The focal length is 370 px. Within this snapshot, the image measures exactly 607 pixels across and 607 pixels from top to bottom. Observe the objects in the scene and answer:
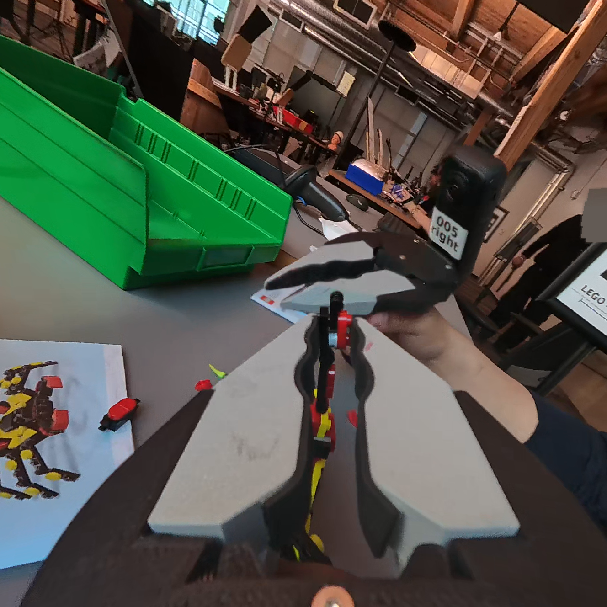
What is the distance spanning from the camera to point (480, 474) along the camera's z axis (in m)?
0.066

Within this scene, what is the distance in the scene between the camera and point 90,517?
0.211ft

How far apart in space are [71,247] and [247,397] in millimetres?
309

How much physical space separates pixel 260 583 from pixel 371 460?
0.103ft

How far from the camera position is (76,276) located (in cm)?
31.0

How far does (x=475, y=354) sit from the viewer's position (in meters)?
0.347

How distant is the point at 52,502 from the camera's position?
0.153 m

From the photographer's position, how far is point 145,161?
1.746 feet

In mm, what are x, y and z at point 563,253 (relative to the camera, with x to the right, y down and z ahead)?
(1564, -289, 2128)

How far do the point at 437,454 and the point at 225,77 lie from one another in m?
3.969

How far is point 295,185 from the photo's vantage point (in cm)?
78.4

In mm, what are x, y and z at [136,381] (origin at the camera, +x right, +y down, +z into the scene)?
(-104, 52, 239)

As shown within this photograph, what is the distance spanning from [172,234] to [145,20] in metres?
0.536

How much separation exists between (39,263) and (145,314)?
0.083 meters

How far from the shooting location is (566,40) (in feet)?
14.922

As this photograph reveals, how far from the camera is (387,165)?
5.170 meters

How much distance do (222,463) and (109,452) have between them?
0.142m

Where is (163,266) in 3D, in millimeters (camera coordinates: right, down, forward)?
(-111, -26, 316)
